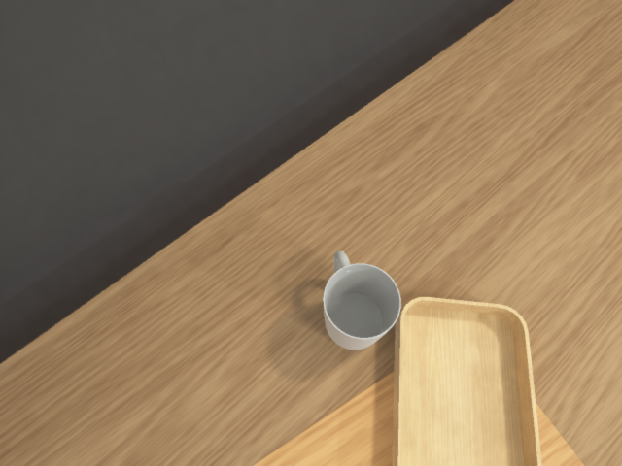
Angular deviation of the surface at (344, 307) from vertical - 90 deg
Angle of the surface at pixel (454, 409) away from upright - 90 deg
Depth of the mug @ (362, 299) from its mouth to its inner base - 81 millimetres
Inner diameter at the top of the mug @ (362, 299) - 69 millimetres
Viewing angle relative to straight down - 24 deg
